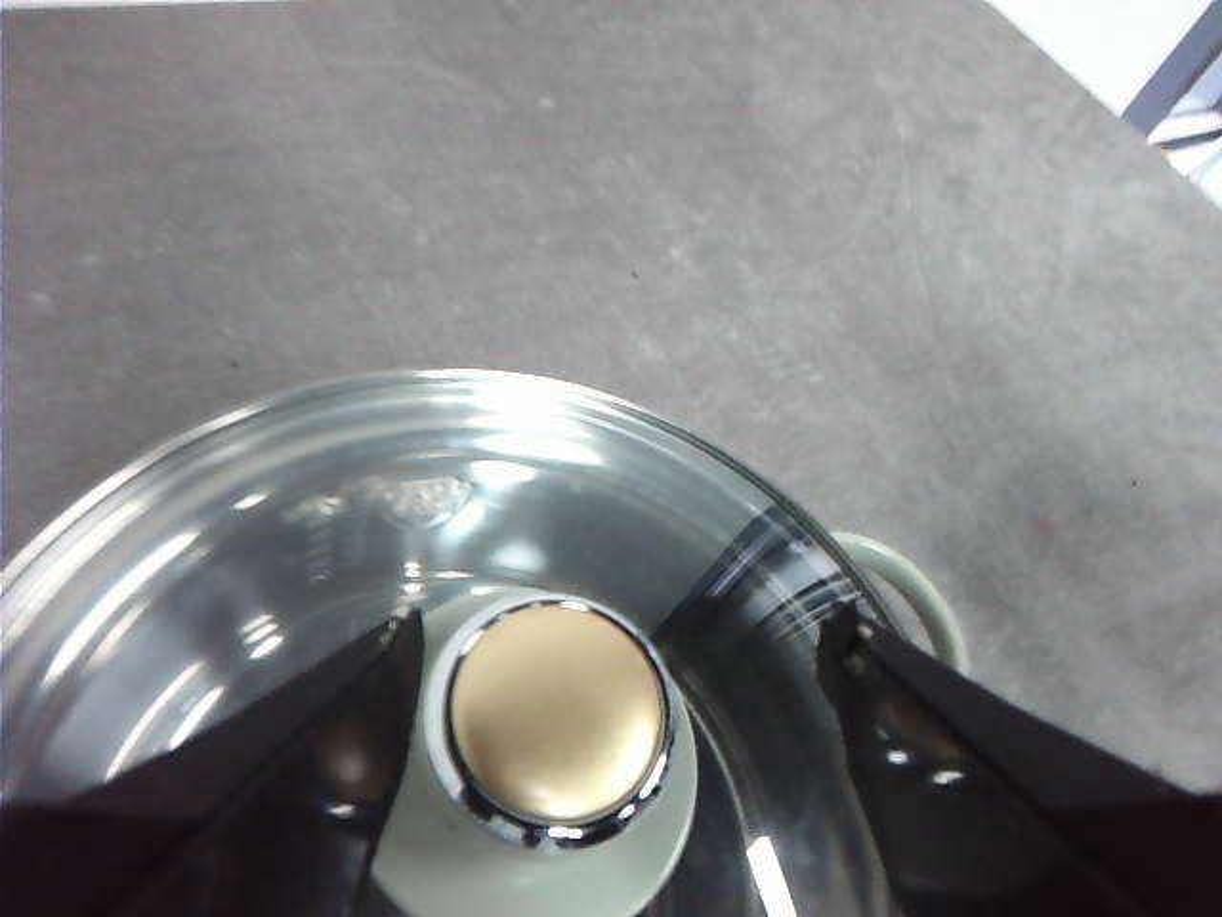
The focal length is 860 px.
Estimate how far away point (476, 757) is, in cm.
14.6
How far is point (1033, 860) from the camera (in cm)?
7.9
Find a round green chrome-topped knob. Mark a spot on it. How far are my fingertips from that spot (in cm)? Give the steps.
Where the fingertips would meet: at (625, 635), depth: about 13.3 cm
Round green chrome-topped knob: at (558, 713), depth: about 15.3 cm
Ahead = object depth - fingertip depth = 15.3 - 13.3 = 2.0 cm
Right of the fingertips: about -1.2 cm
Down from the fingertips: about 1.8 cm
Total distance = sqrt(ahead^2 + right^2 + down^2) = sqrt(2.0^2 + (-1.2)^2 + 1.8^2) = 2.9 cm
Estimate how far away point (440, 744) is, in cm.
14.8
